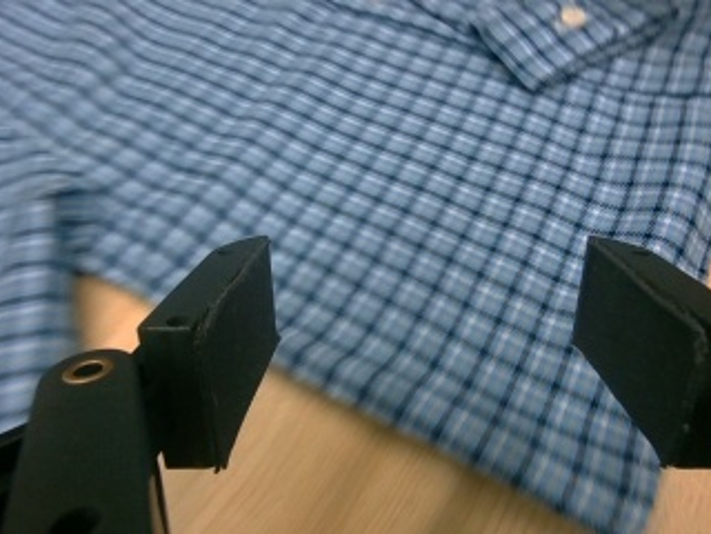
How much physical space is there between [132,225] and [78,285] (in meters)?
0.03

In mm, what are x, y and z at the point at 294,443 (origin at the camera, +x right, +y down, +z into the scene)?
(-17, 50, 137)

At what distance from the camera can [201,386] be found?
0.07 m

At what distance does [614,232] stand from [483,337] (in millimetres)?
61

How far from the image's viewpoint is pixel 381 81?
203 mm

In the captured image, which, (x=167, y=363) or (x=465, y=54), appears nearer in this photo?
(x=167, y=363)

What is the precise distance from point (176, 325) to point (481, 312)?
10.2 centimetres

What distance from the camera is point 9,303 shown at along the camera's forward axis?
154 millimetres

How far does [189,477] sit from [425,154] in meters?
0.13

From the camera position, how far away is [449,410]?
0.448 feet

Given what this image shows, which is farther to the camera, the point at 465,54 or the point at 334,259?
the point at 465,54

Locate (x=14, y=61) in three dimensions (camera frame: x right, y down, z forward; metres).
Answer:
(-0.153, -0.093, 0.227)

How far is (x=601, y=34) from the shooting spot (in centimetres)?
19.1

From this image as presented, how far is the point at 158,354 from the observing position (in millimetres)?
71

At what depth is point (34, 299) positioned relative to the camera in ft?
0.50

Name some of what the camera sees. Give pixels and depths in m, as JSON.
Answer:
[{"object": "hem", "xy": [441, 390], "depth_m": 0.140}]

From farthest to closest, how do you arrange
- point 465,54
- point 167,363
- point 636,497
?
point 465,54, point 636,497, point 167,363

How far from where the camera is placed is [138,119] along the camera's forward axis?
0.20m
